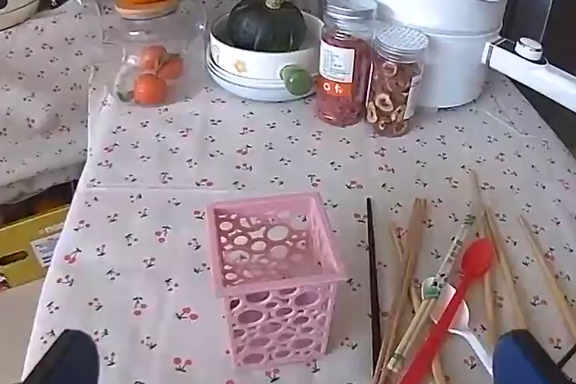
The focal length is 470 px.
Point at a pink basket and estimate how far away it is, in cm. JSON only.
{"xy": [282, 308], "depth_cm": 28.1}
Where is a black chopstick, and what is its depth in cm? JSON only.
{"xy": [375, 312], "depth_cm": 35.7}
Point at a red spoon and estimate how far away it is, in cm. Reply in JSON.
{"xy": [477, 256], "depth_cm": 39.0}
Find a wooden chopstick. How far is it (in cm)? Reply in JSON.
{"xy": [439, 377], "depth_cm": 30.9}
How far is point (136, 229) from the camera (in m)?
0.41
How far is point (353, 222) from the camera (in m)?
0.43
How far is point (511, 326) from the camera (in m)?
0.35
